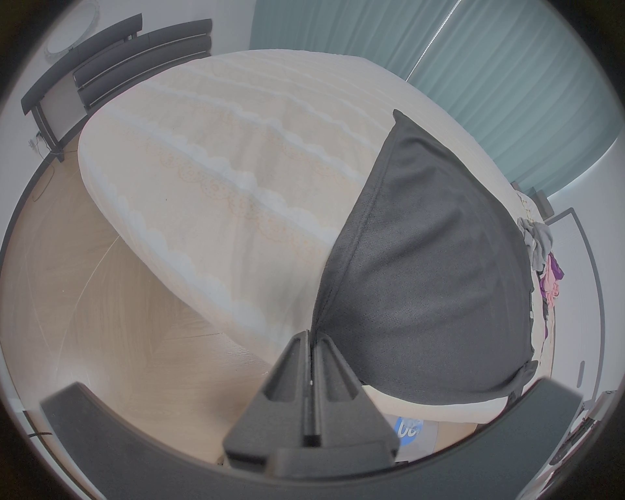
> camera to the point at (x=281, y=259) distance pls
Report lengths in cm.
11.0 cm
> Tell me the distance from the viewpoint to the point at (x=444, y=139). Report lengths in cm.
33.7 cm
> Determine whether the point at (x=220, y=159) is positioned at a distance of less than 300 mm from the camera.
yes
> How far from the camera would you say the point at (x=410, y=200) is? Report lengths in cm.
15.8 cm
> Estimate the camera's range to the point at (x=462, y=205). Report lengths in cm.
18.4 cm
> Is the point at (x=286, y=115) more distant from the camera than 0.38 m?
no
